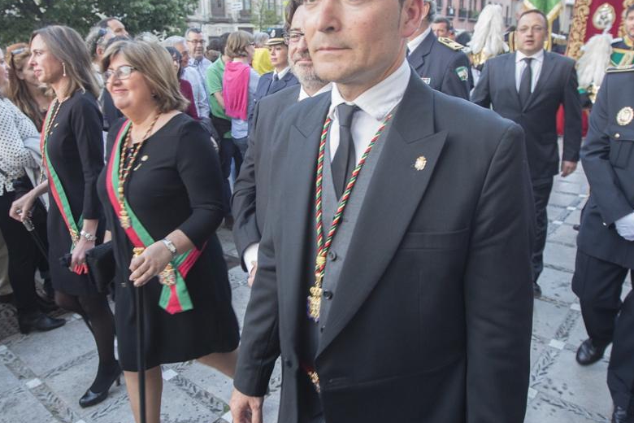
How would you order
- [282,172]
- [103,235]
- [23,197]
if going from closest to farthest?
[282,172] < [103,235] < [23,197]

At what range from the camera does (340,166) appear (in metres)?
1.44

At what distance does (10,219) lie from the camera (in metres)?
3.83

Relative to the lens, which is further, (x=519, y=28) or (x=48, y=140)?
(x=519, y=28)

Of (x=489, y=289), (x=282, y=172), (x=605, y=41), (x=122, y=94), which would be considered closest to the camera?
(x=489, y=289)

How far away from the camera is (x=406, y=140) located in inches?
51.6

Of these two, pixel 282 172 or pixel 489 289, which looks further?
pixel 282 172

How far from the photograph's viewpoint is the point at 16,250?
389 cm

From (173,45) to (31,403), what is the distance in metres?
5.50

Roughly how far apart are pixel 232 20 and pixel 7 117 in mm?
31066

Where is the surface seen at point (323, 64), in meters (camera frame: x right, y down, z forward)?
(0.02, -0.40, 1.33)

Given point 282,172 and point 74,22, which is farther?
point 74,22

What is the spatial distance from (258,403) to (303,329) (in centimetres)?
39

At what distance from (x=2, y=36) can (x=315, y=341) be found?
719 inches

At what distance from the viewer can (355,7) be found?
129 cm

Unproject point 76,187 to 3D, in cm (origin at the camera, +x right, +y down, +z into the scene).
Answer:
(-151, -16, 304)

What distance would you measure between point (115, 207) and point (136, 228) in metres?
0.16

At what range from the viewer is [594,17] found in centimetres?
1206

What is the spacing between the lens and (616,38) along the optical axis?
10.3m

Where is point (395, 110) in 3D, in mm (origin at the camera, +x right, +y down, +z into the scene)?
(216, -284, 1373)

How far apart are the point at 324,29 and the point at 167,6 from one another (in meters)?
19.4

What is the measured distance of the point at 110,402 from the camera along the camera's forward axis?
10.5ft

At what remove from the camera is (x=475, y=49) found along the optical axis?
23.9ft
